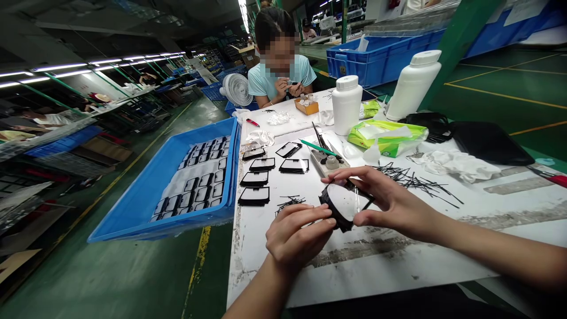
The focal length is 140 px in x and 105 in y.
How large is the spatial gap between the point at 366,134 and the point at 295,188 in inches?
9.66

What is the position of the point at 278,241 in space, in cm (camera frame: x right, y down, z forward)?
(-1.2, 11.8, 15.2)

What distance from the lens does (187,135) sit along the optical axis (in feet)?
2.81

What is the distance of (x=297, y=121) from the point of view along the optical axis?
577mm

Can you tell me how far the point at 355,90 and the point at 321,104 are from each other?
26.3 cm

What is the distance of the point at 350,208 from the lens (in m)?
0.28

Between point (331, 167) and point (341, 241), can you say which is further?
point (331, 167)

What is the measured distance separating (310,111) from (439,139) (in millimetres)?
416

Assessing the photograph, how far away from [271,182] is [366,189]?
0.24 metres

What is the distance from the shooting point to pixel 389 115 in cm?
42.3

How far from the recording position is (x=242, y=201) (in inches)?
14.01

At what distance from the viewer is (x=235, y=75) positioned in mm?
1138

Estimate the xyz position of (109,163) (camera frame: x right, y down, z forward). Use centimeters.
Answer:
(-310.6, 10.6, 242.9)

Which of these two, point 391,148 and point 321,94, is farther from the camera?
point 321,94

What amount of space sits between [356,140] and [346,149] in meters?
0.04

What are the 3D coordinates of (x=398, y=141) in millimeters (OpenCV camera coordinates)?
(233, -51, 301)

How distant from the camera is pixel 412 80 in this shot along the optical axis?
1.048ft

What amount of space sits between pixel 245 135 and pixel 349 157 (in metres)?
0.44

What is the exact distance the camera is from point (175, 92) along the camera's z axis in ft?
14.12

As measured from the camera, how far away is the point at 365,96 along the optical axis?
69.1 cm

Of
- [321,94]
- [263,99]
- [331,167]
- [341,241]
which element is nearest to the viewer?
[341,241]

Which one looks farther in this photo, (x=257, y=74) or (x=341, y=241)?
(x=257, y=74)

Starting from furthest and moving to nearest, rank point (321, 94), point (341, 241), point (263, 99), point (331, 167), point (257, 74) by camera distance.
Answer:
1. point (263, 99)
2. point (257, 74)
3. point (321, 94)
4. point (331, 167)
5. point (341, 241)
